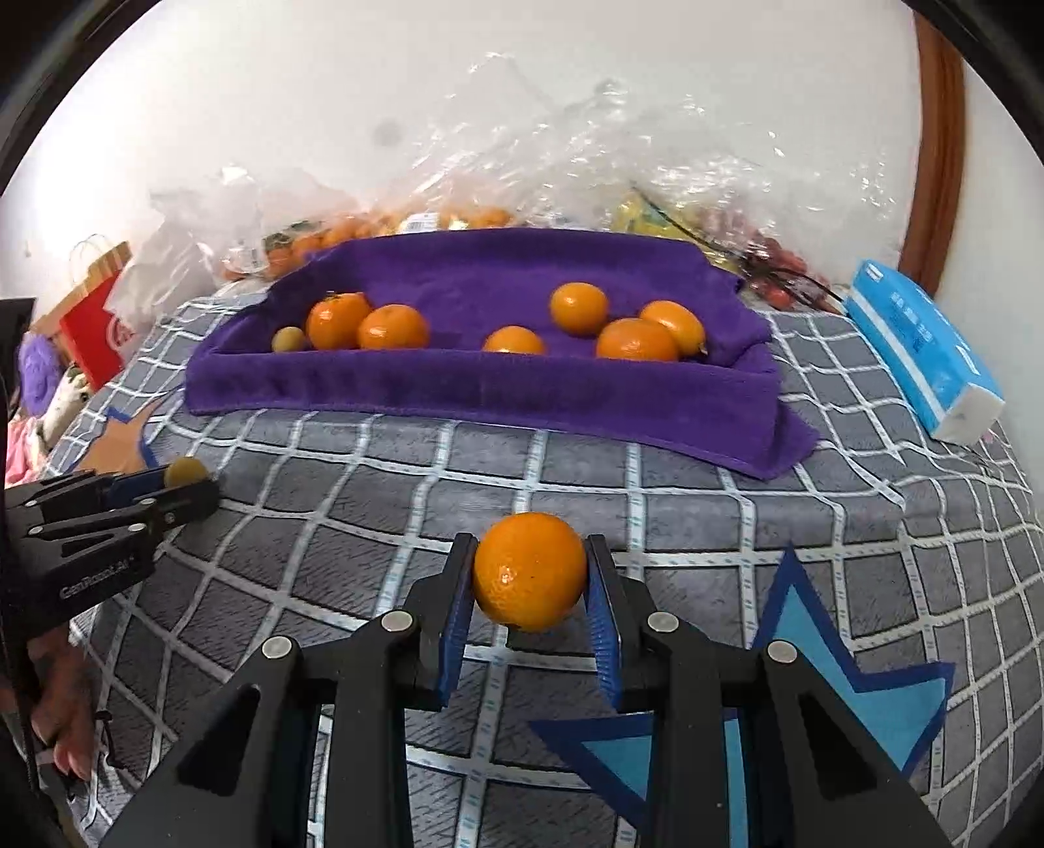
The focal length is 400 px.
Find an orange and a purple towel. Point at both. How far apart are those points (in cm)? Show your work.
Orange: pixel (530, 560), depth ≈ 9.6 cm
Purple towel: pixel (719, 410), depth ≈ 16.2 cm
Gap across the image ≈ 9.3 cm
Depth gap = 16.2 - 9.6 = 6.6 cm
Distance = √(gap across the image² + depth gap²) = √(9.3² + 6.6²) = 11.4 cm
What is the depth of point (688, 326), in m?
0.204
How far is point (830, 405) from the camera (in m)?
0.199
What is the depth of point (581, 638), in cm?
11.9
